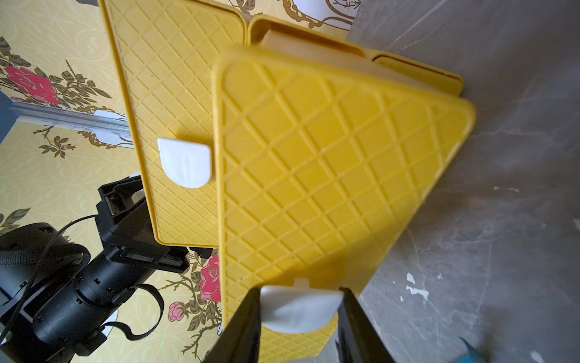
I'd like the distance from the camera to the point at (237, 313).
Roughly 76mm from the viewpoint.
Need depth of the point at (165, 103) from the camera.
It's roughly 140mm from the lens.
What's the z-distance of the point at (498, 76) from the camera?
126mm or so.
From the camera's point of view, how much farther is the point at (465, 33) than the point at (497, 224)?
The gap is 36mm.
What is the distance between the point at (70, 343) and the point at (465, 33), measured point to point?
Straight line: 454mm.
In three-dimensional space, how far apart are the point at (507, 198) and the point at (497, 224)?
About 14mm apart.
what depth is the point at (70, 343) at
Roughly 216mm from the viewpoint.
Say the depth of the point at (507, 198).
Its depth is about 113mm.
